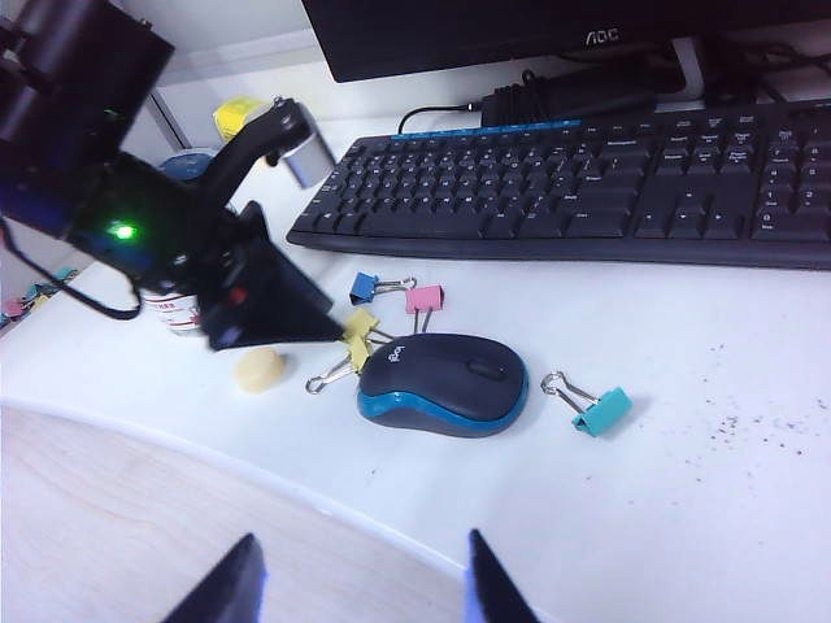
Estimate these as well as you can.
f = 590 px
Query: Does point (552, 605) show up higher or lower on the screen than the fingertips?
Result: Lower.
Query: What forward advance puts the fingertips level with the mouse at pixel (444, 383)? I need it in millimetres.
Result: 178 millimetres.
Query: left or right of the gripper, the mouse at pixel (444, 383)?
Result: Right.
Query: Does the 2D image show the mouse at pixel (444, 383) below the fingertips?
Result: No.
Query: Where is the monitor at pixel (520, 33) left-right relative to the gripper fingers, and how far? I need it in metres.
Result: Right: 0.074 metres.
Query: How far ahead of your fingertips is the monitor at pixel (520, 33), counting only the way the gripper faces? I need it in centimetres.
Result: 43.6 centimetres.
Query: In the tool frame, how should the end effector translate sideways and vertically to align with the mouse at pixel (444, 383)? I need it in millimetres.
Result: Right: 16 millimetres / down: 110 millimetres.
